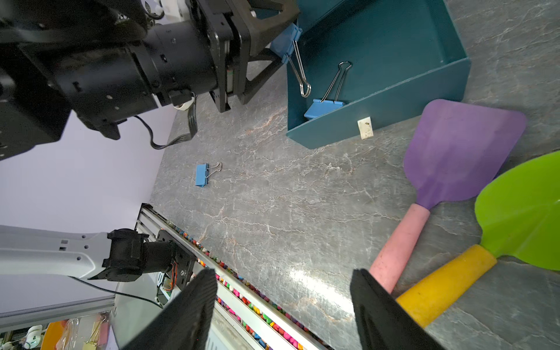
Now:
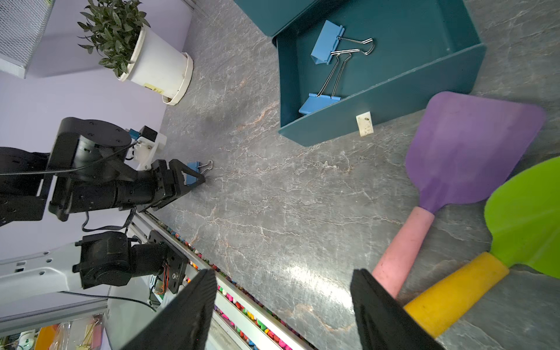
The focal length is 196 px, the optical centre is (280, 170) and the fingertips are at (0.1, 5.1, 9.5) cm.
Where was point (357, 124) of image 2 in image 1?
[358, 128]
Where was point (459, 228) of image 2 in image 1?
[452, 224]
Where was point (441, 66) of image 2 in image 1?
[434, 77]
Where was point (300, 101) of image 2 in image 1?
[306, 106]
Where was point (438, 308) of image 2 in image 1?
[432, 294]
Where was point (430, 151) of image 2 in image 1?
[426, 153]
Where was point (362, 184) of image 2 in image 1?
[364, 183]
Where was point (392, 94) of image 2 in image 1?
[391, 101]
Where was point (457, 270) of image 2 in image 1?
[450, 261]
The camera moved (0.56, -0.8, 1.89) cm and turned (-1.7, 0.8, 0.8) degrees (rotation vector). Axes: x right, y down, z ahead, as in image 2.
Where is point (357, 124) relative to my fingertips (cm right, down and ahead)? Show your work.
In image 1: (358, 128)
Lens distortion: small
Without the rotation = (358, 128) rotated by (1.7, -0.8, -0.8) degrees = (355, 121)
Disparity in y = 121 - 124 = -3 px, too small to triangulate
Depth by eye ~ 23.1 cm
Right of the camera ~ 8.9 cm
Down from the camera ~ -5.0 cm
From the fingertips = (right, down, depth) - fingertips = (8.9, -5.0, 23.1) - (0.1, 5.1, 9.5) = (8.8, -10.1, 13.6) cm
Is that point where the fingertips would close? no
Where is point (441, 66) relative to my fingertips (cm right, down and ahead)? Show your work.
In image 1: (434, 77)
Lens distortion: small
Without the rotation = (434, 77) rotated by (1.7, -0.8, -0.8) degrees = (430, 69)
Disparity in x = 430 - 441 = -11 px
Pixels from centre = 430 - 280 = 150 px
Depth = (focal length * move right - pixels from centre * move ahead) / disparity = (196 * 0.56 - 150 * 1.89) / (-11) = (109.76 - 283.5) / (-11) = -173.74 / (-11) = 15.8 cm
Right of the camera ~ 13.0 cm
Down from the camera ~ -7.8 cm
From the fingertips = (right, down, depth) - fingertips = (13.0, -7.8, 15.8) - (0.1, 5.1, 9.5) = (12.9, -12.9, 6.3) cm
Is that point where the fingertips would close? no
